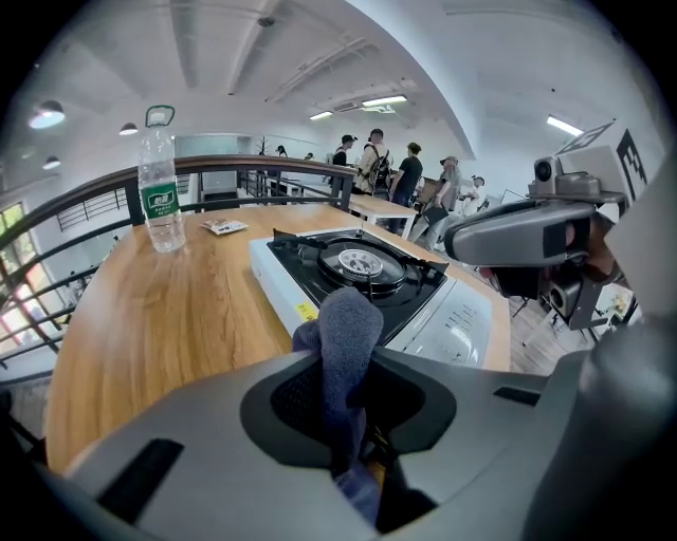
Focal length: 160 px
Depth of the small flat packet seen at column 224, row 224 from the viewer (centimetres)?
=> The small flat packet seen at column 224, row 224 sits 39.7 cm from the camera.
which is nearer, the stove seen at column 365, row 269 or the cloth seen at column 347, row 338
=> Of the stove seen at column 365, row 269 and the cloth seen at column 347, row 338, the one in front from the camera's view is the cloth.
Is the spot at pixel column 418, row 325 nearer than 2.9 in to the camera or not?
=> No
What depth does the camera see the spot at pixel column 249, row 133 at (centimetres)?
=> The depth of the spot at pixel column 249, row 133 is 367.2 cm.
